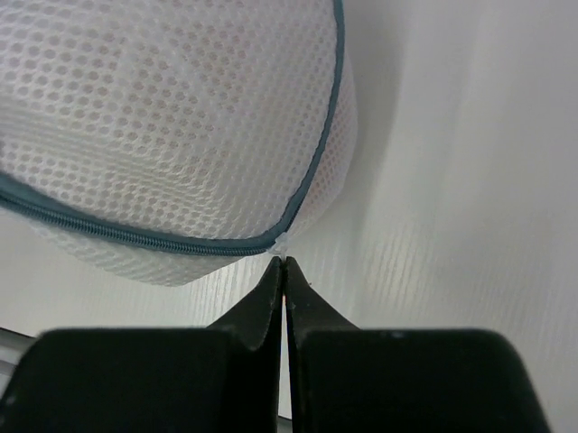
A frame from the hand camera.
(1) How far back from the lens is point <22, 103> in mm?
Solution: 103 mm
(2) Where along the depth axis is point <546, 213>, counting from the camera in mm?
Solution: 207 mm
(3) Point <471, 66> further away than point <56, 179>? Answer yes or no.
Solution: yes
